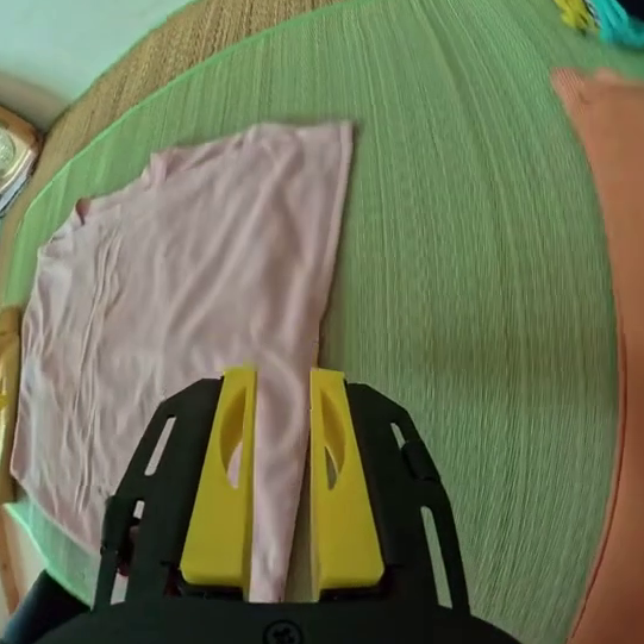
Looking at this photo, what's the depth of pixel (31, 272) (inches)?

Approximately 24.9 inches

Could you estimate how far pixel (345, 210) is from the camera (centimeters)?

Approximately 30.5 centimeters

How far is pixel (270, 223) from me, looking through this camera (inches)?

Approximately 12.8 inches

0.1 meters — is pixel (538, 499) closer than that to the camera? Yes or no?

No

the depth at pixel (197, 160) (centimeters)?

Approximately 40.3 centimeters

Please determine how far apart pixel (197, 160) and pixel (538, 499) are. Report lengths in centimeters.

Approximately 50.8 centimeters

